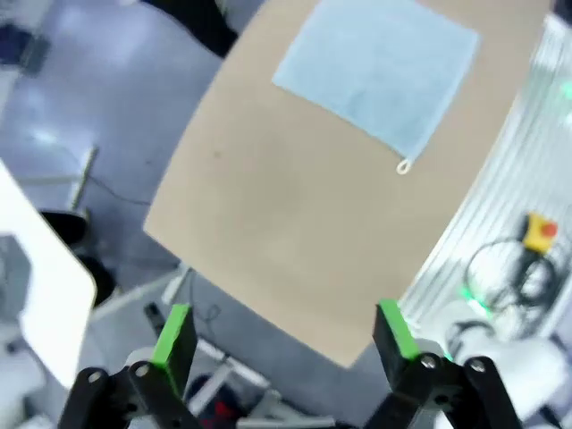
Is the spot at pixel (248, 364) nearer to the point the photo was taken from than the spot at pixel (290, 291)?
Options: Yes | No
No

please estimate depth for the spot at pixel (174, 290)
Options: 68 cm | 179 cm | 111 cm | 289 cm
179 cm

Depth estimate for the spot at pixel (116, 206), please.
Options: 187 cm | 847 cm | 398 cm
187 cm

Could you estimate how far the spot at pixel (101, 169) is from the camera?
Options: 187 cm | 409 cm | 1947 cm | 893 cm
187 cm

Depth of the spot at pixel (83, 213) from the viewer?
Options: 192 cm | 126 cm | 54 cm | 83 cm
192 cm

